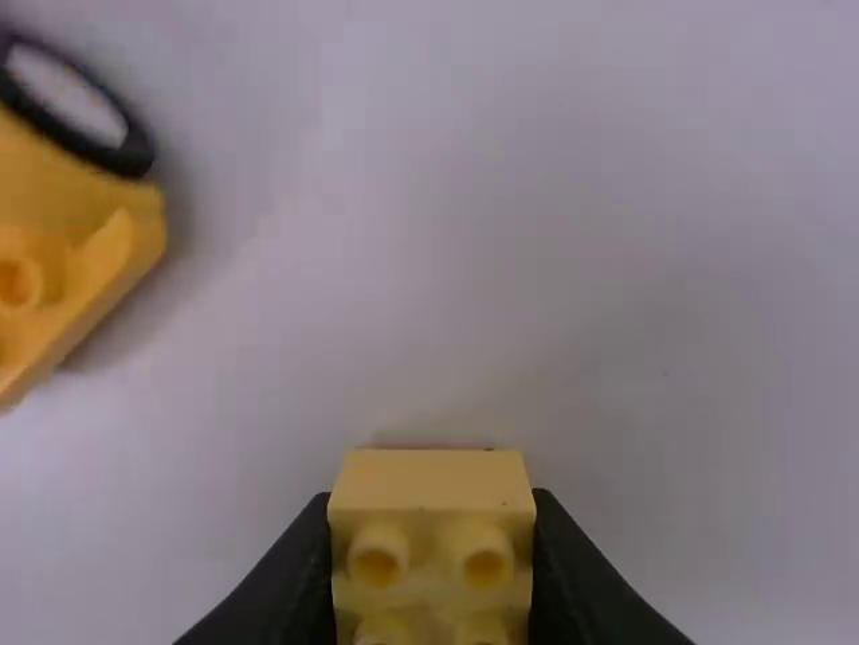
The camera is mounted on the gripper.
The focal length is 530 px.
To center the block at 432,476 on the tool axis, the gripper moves 0 millimeters left and 15 millimeters up.
